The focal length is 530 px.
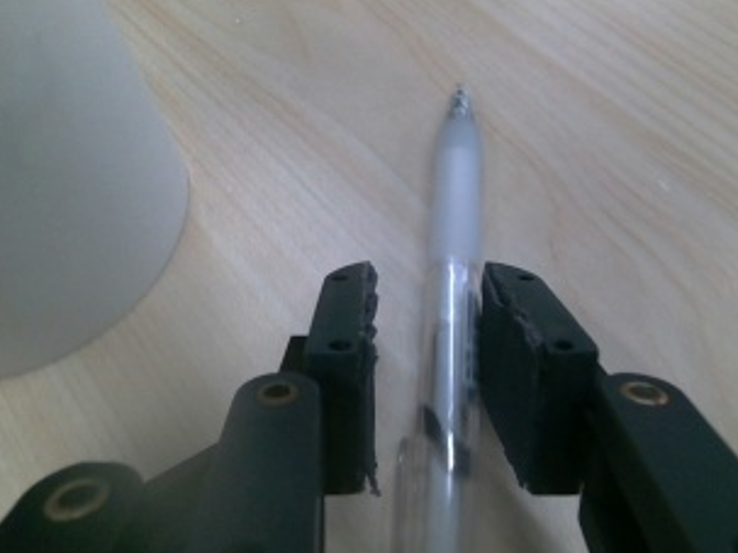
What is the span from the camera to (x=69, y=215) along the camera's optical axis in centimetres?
9.3

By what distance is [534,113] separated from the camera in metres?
0.142

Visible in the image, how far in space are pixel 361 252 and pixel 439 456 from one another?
55 millimetres

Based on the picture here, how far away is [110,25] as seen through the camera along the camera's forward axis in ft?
0.320

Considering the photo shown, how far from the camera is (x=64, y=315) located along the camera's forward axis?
0.348ft

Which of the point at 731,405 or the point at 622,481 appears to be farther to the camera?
the point at 731,405

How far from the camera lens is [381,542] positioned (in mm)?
83

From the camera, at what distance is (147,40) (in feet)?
0.524

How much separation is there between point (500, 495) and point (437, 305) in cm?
3.7

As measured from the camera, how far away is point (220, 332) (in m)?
0.117

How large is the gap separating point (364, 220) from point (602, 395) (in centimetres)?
7.4

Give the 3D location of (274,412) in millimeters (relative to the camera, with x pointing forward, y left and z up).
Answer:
(65, 12, -17)

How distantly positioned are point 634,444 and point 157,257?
0.101m

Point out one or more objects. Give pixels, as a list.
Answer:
- clear pen (451,303)

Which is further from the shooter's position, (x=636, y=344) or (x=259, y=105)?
(x=259, y=105)

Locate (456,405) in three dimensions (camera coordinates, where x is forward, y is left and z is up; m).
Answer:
(0.088, -0.015, -0.021)

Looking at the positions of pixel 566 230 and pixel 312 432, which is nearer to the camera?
pixel 312 432

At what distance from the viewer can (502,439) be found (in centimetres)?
8.3
